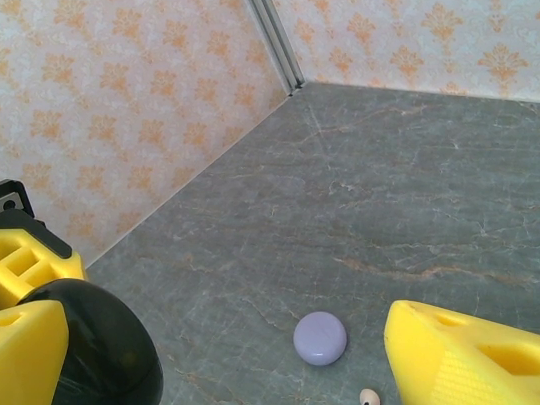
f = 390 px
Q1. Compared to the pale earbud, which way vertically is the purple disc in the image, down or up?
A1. up

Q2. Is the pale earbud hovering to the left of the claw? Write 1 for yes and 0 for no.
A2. 0

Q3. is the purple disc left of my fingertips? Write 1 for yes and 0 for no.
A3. 0

